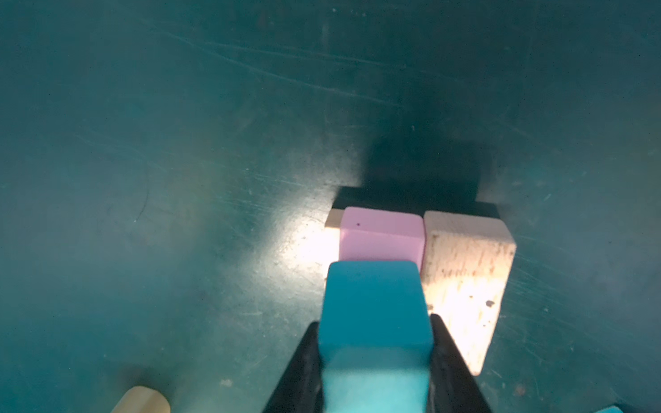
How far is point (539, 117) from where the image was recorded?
0.100 meters

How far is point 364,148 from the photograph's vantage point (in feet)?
0.390

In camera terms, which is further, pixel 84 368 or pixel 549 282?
pixel 84 368

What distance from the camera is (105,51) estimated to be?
0.405 ft

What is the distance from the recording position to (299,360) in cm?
8.3

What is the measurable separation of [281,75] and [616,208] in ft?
0.464

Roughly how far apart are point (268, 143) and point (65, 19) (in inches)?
3.49

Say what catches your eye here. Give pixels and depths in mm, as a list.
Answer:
- teal wooden cube (375,362): 81 mm

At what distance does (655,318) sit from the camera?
0.127m

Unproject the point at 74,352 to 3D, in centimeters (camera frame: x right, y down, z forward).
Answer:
(-15.2, 8.0, 21.5)

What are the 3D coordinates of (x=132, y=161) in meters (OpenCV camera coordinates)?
(-0.087, -0.020, 0.144)

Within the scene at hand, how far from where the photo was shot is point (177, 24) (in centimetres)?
11.3

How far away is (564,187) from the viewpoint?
0.360 ft

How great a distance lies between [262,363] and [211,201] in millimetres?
96

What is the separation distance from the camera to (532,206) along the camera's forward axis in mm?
116

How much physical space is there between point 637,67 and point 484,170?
59 mm

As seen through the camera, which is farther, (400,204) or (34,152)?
(34,152)
